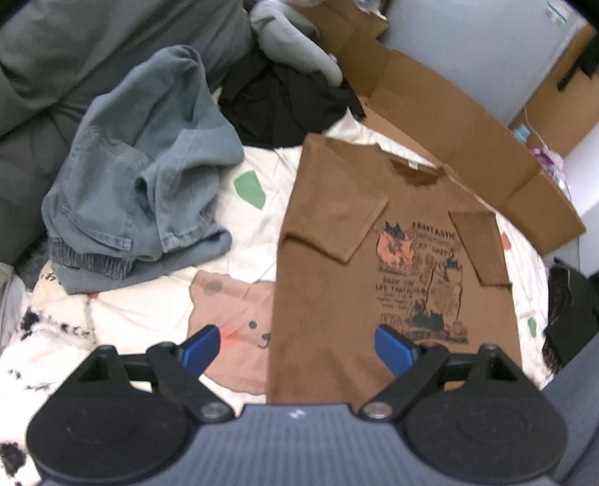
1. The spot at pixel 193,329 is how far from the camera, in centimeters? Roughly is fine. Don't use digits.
Thirty-two centimetres
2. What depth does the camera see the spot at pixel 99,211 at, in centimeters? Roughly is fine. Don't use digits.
Twenty-seven centimetres
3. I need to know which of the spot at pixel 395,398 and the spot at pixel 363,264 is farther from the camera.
The spot at pixel 363,264
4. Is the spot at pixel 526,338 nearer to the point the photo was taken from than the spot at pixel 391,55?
Yes
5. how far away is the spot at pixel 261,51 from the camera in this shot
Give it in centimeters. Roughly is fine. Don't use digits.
Forty-five centimetres
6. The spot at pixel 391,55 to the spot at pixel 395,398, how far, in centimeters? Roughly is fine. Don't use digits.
Seventy-five centimetres
